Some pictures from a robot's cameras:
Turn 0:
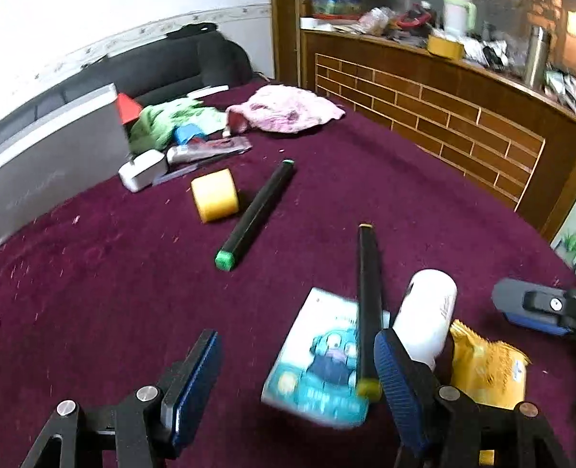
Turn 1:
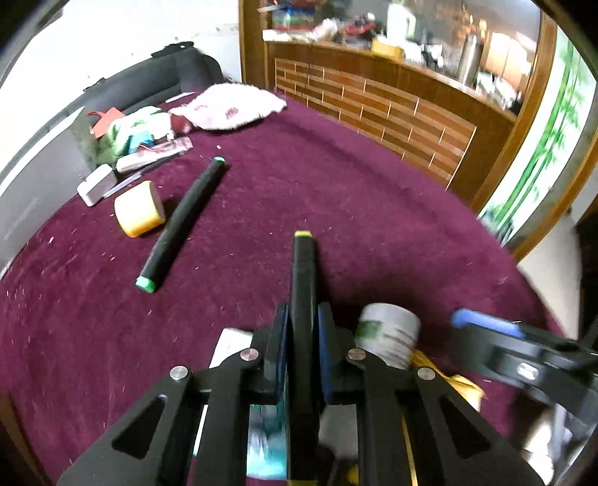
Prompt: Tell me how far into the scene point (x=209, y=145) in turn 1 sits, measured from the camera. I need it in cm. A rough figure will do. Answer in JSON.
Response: {"value_cm": 24}

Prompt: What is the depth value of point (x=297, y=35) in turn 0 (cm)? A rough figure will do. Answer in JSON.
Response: {"value_cm": 120}

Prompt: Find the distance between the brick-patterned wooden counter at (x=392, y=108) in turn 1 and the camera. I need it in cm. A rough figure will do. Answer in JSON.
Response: {"value_cm": 60}

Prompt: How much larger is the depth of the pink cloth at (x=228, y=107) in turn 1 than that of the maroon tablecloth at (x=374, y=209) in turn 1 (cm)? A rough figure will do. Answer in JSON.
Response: {"value_cm": 6}

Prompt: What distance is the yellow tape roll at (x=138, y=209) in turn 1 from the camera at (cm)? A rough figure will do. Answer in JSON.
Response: {"value_cm": 14}

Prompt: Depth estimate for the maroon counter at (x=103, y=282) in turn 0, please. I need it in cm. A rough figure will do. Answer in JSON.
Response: {"value_cm": 21}

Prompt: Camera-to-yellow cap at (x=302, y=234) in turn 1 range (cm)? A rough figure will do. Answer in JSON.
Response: {"value_cm": 15}

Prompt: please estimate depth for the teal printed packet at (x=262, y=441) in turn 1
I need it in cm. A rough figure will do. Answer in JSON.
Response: {"value_cm": 8}

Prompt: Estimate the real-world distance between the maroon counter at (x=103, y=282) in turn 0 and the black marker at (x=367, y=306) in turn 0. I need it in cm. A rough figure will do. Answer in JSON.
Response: {"value_cm": 21}

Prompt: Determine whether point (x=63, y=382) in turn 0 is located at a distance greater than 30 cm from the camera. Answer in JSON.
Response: {"value": false}

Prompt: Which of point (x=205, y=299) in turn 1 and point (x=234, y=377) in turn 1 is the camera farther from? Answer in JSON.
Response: {"value": "point (x=205, y=299) in turn 1"}

